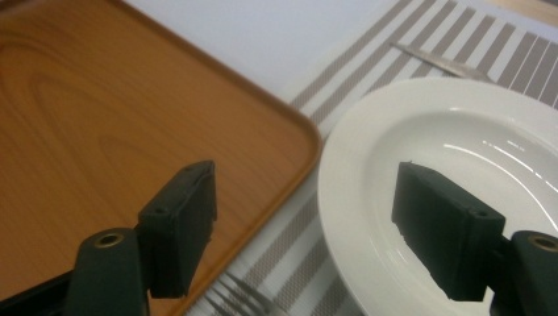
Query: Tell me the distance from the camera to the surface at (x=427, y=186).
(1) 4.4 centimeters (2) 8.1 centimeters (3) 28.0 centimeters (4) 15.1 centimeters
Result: 2
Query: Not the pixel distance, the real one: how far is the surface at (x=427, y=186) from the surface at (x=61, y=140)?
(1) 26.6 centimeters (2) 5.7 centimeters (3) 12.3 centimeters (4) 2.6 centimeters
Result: 1
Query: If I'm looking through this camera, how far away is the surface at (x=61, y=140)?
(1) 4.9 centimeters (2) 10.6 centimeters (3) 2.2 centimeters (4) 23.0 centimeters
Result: 4
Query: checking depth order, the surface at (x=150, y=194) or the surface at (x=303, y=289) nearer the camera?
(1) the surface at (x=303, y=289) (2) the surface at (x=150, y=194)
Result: 1
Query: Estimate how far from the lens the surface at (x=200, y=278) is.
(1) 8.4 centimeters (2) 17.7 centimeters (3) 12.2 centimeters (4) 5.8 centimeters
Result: 2
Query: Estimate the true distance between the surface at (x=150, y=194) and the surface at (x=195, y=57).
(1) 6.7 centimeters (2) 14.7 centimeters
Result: 2
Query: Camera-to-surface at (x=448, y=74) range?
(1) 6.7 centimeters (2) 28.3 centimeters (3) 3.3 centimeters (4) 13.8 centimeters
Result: 2
